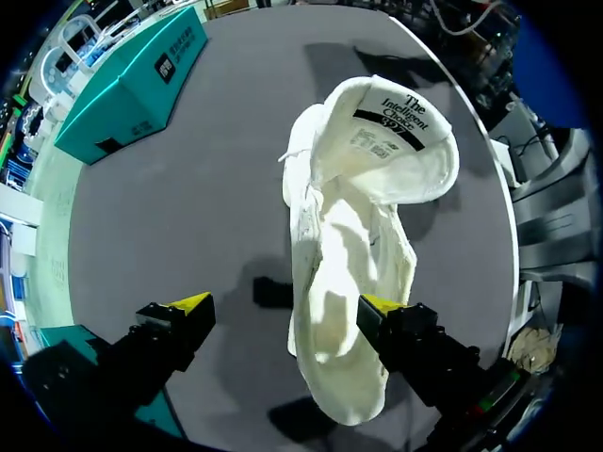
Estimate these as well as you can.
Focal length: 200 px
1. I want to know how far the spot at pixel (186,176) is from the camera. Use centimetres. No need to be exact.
Approx. 24 cm.
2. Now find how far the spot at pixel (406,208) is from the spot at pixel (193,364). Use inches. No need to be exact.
Approx. 13 in.
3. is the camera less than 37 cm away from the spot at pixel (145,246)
Yes.
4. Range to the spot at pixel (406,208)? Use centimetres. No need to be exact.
Approx. 22 cm.
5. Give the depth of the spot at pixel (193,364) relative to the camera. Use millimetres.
Approx. 192 mm.
